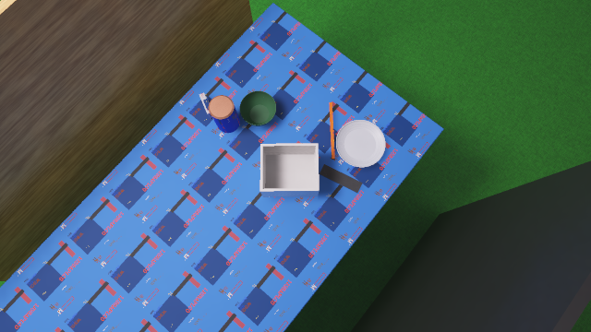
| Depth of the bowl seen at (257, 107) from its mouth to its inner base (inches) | 2 in |
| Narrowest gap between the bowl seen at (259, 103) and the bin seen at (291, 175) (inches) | 3 in |
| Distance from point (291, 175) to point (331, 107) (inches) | 9 in |
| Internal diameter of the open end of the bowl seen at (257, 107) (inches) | 4 in |
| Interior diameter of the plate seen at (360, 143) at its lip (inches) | 5 in |
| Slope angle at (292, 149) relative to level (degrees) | 89° |
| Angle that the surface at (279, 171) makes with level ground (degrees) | 0° |
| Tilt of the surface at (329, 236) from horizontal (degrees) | 0° |
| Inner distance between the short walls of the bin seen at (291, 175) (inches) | 5 in |
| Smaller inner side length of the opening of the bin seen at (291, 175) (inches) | 4 in |
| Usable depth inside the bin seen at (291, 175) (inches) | 3 in |
